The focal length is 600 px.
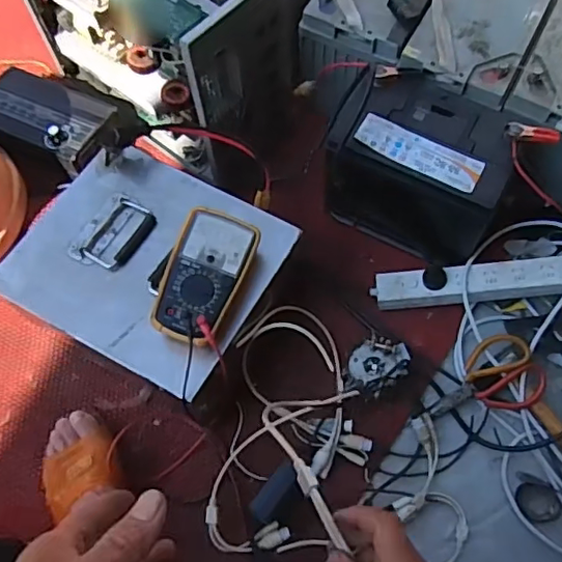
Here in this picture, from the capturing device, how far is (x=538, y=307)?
0.90 m

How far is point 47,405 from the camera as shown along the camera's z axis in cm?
87.1

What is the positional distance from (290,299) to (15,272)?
373 mm

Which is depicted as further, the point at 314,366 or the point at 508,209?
the point at 508,209

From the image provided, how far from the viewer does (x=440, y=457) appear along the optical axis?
32.05 inches

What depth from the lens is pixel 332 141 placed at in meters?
0.80

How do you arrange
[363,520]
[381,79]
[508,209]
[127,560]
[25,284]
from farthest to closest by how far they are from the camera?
1. [508,209]
2. [381,79]
3. [25,284]
4. [363,520]
5. [127,560]

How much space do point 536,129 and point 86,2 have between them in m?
0.64

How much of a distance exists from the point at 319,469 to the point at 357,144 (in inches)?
17.26

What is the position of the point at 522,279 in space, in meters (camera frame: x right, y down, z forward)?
(0.362, -0.002, 0.863)

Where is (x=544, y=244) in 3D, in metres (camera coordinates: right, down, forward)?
(0.428, -0.059, 0.932)

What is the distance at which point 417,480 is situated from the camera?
80.2 centimetres

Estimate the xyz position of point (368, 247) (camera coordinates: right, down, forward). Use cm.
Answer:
(14.6, -5.5, 96.6)

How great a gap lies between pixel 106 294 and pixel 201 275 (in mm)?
132

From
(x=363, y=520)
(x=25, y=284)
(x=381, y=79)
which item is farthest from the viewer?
(x=381, y=79)

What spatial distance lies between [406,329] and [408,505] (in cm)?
26.3

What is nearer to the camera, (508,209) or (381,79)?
(381,79)

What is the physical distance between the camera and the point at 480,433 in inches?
32.53

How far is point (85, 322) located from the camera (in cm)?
74.7

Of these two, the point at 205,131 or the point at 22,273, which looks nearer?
the point at 22,273

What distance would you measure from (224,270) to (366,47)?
0.43 meters

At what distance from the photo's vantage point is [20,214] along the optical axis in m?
0.98

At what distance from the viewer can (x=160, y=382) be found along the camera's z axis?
712 millimetres
